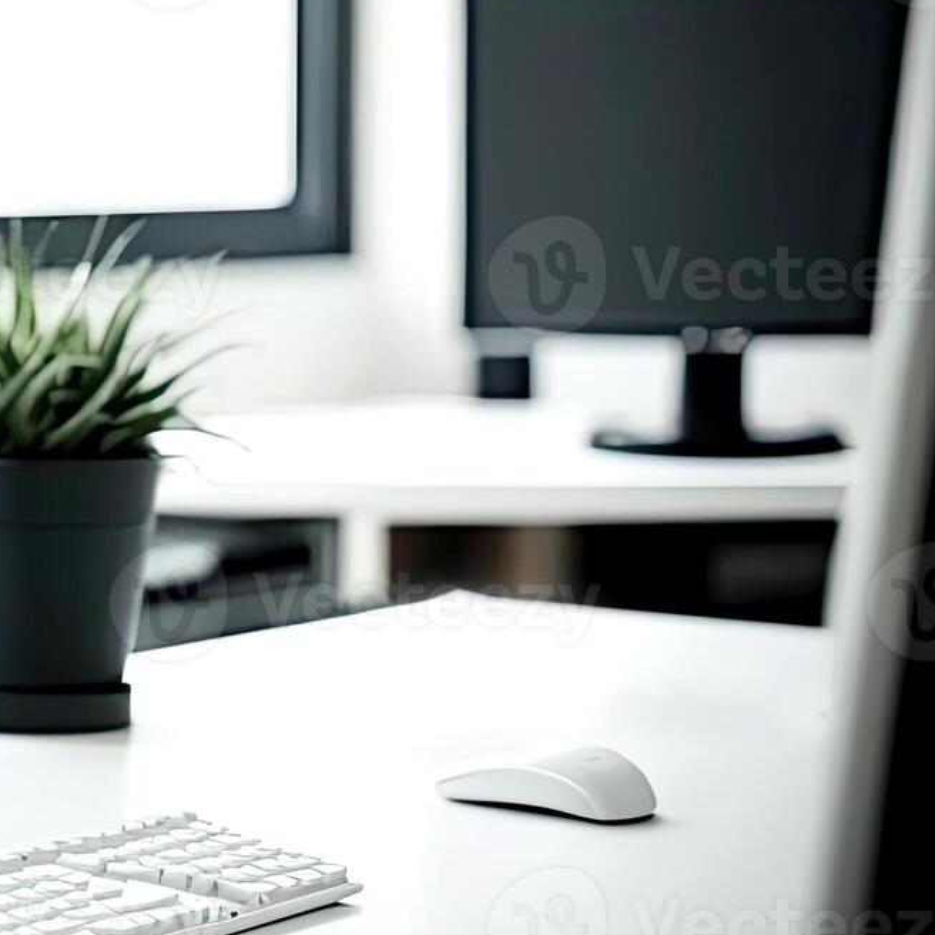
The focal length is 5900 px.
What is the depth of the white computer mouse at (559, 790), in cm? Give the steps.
Edges: (440, 780), (655, 813)
Physical size ~ 10.9 cm
Size in pixels = sqrt((655 - 440)**2 + (813 - 780)**2) = 218 px
Distance from the camera = focal length * physical size / size in pixels = 5900 * 10.9 / 218 = 295.0 cm
